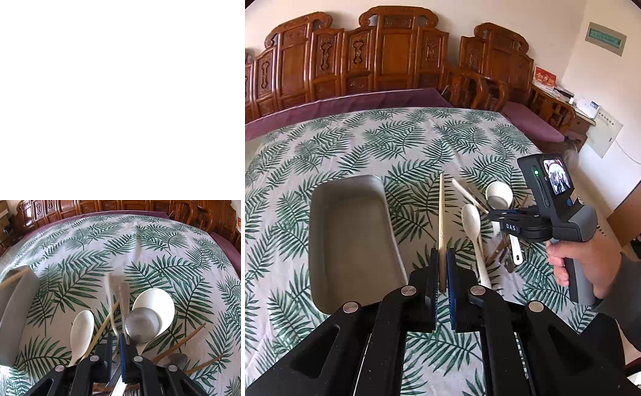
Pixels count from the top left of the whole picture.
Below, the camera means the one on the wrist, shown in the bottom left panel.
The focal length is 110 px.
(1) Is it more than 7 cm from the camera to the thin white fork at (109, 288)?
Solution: Yes
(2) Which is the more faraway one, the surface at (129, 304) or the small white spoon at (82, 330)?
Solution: The surface at (129, 304)
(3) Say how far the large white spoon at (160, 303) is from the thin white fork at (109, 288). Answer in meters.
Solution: ~0.083 m
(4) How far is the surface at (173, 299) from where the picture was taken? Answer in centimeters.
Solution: ~16.2 cm
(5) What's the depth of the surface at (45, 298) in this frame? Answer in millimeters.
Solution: ~177 mm
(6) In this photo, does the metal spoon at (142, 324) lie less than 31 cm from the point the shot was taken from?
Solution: Yes
